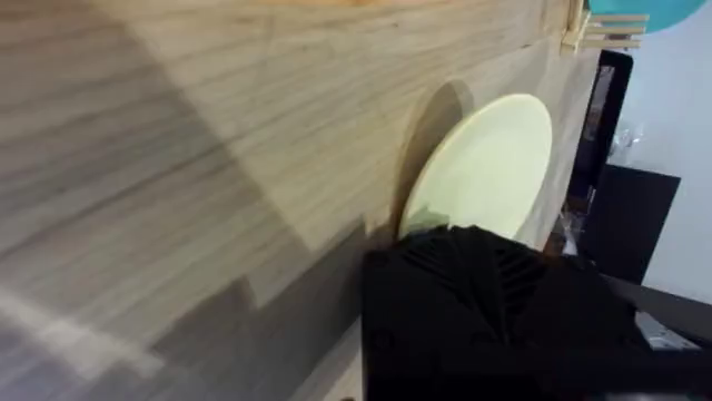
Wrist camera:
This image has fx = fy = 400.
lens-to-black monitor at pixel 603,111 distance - 1.31 m
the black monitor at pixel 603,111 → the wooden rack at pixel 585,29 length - 1.04 m
